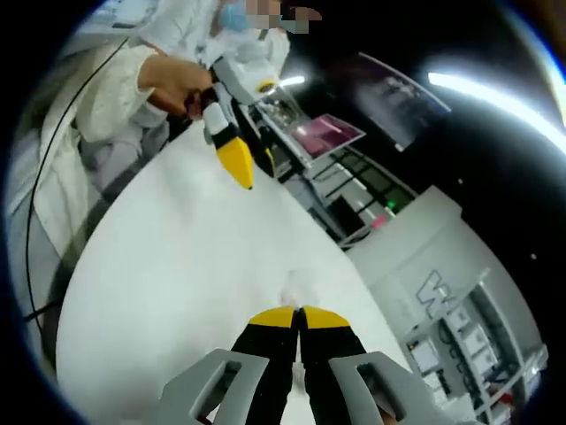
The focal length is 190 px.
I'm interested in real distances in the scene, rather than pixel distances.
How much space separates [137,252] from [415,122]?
0.812m

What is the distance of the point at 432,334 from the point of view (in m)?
1.664

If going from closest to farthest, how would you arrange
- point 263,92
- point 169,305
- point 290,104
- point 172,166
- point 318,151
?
point 169,305, point 172,166, point 263,92, point 318,151, point 290,104

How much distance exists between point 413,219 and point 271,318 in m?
3.131

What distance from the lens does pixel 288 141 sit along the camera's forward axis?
0.585m

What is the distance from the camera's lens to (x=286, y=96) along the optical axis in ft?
15.421

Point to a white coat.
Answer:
(105, 88)

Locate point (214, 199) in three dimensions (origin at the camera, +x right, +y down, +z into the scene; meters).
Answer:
(-0.104, -0.026, 0.227)

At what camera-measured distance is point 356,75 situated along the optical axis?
0.665 metres

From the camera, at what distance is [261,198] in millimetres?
410

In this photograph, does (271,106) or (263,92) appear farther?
(271,106)

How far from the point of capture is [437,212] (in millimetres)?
2361

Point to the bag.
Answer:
[291, 289]

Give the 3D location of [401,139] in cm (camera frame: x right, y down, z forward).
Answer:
(38.1, -28.8, 55.0)

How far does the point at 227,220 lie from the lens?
0.741 ft

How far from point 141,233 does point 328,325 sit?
13.5 centimetres

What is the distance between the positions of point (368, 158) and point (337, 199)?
188.9 cm

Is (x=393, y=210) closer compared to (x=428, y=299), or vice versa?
(x=428, y=299)

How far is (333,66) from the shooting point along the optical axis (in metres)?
0.737
